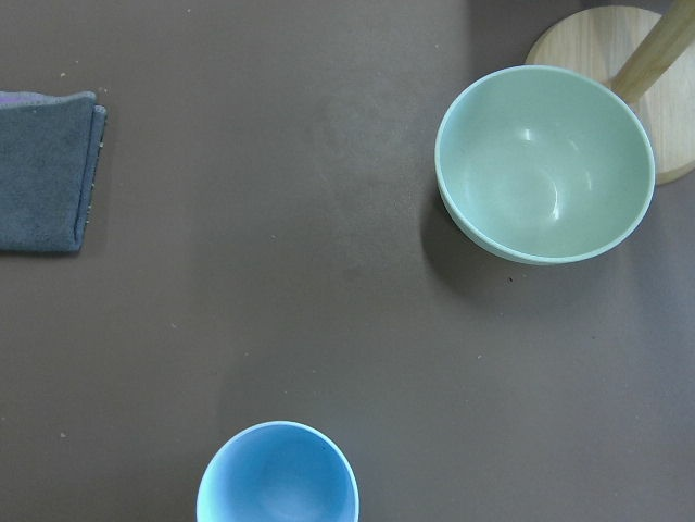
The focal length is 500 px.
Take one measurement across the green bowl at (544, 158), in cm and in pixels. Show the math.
True span ≈ 13.4 cm
Edges: (436, 164), (654, 164)
Span in the image = 654 - 436 = 218 px
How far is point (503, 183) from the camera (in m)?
0.360
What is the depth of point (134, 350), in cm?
34.2
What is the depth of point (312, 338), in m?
0.342
